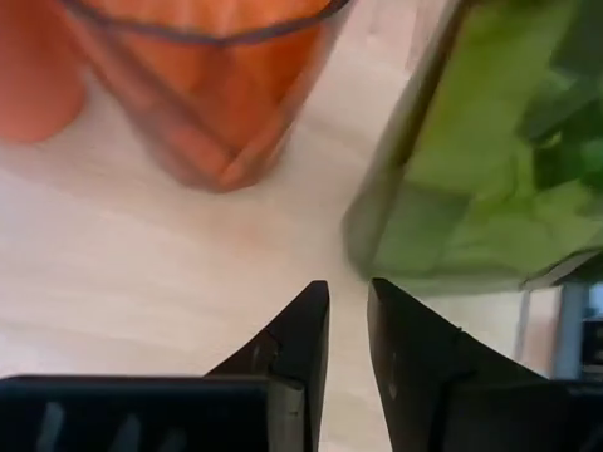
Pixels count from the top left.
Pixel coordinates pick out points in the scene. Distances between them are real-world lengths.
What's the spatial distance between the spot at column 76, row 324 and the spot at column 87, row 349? That's roughly 0.5 inches.
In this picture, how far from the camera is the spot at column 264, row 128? Around 5.4 inches.
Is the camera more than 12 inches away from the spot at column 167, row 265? Nope.
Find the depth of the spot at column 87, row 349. The camera is 6.5 inches from the spot at column 87, row 349.
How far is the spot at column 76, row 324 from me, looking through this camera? It's roughly 6.6 inches from the lens.
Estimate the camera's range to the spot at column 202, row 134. 5.2 inches from the camera.
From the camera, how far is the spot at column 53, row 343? About 6.5 inches.
